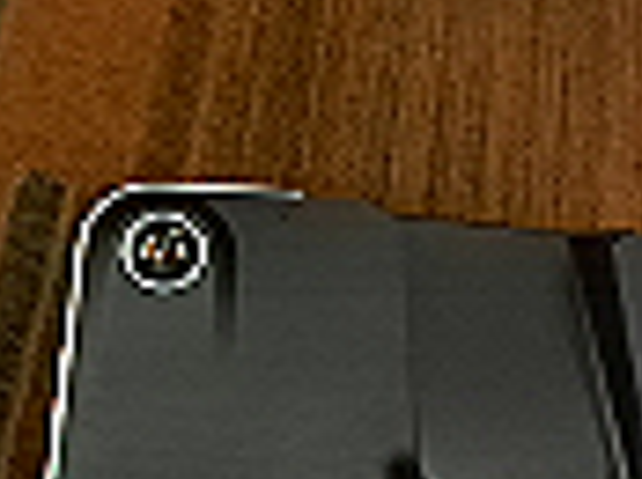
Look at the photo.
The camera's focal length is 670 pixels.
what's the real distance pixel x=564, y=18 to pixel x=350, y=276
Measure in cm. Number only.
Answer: 65.2
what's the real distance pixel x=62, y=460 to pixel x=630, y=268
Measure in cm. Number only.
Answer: 45.7
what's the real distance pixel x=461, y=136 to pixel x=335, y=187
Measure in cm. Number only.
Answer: 19.0
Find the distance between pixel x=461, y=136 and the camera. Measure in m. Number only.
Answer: 0.867
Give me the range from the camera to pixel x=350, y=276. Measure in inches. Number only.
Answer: 19.3
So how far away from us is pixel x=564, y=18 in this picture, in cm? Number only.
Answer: 94.2
